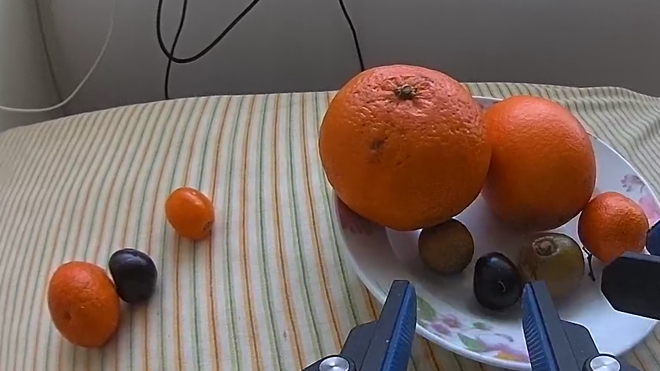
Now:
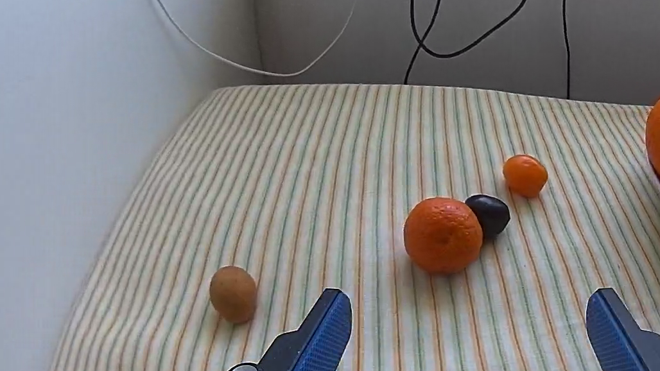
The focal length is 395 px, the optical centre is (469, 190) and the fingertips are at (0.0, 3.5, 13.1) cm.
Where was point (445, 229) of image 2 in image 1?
[63, 304]
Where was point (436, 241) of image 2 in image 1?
[61, 317]
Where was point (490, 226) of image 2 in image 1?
[133, 289]
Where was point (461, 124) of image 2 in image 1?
[160, 148]
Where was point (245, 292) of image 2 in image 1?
out of view
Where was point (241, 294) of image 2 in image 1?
out of view
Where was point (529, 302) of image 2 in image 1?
out of view
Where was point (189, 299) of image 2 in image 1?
out of view
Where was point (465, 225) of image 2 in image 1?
[81, 298]
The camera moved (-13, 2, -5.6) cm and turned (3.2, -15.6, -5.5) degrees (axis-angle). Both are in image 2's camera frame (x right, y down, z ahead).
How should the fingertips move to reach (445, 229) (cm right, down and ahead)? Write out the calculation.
In image 1: (63, 304)
Lens distortion: too large to triangulate
Estimated depth ≈ 18.8 cm
Right of the camera = (x − centre x) × depth / focal length = (445 − 469) × 18.8 / 395 = -1.1 cm
Down from the camera = (y − centre y) × depth / focal length = (229 − 190) × 18.8 / 395 = 1.9 cm
Offset = (right, down, depth) − fingertips = (-1.1, 1.9, 18.8) − (0.0, 3.5, 13.1) = (-1.1, -1.6, 5.7) cm
If I closed now, would that point be between the fingertips? no
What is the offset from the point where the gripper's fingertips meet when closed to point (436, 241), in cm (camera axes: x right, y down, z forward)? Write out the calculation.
In image 1: (61, 317)
Lens distortion: too large to triangulate
Estimated depth ≈ 18.7 cm
Right of the camera = (x − centre x) × depth / focal length = (436 − 469) × 18.7 / 395 = -1.6 cm
Down from the camera = (y − centre y) × depth / focal length = (241 − 190) × 18.7 / 395 = 2.4 cm
Offset = (right, down, depth) − fingertips = (-1.6, 2.4, 18.7) − (0.0, 3.5, 13.1) = (-1.6, -1.1, 5.6) cm
If I closed now, would that point be between the fingertips? no
